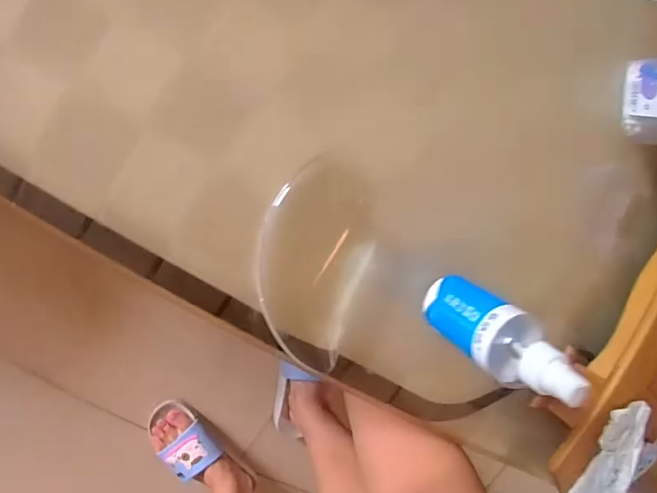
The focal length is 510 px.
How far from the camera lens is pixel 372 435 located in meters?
0.398

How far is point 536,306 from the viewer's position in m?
0.363

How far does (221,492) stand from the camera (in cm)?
71.8

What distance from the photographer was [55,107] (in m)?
0.235

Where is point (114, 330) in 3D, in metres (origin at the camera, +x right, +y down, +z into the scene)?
(-0.315, 0.128, 0.698)

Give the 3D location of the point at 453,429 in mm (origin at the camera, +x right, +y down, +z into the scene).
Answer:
(101, 138, 364)

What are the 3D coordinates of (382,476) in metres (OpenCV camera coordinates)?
(0.050, 0.185, 0.384)

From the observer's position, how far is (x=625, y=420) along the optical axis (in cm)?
32.0

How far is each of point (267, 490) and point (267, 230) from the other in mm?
724

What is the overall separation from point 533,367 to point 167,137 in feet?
0.733

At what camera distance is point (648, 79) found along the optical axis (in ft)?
1.078

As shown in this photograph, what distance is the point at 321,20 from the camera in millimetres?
272

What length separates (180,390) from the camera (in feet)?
2.472

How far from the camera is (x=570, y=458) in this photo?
0.327 meters
